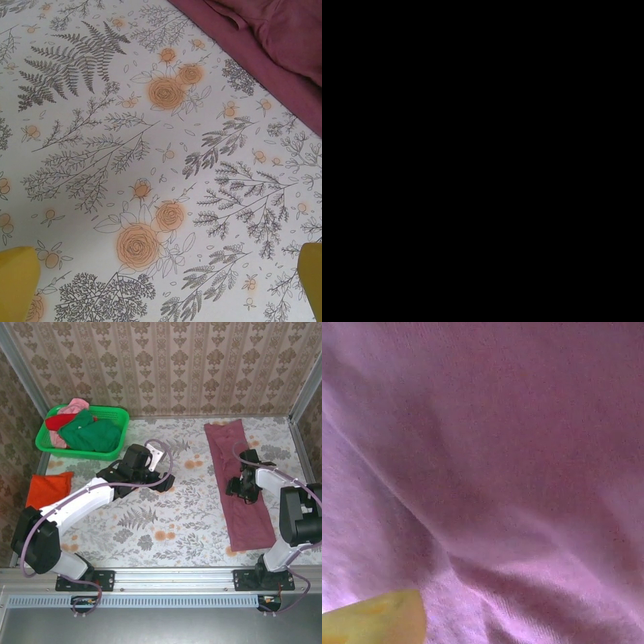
Prompt: Give the two-axis move, ignoring depth, that centers the gripper on the maroon cloth near (545, 423).
Response: Right by 0.001 m, up by 0.042 m

Prompt: how far away is the maroon cloth near (545, 423) from the camera in this shot
Response: About 0.088 m

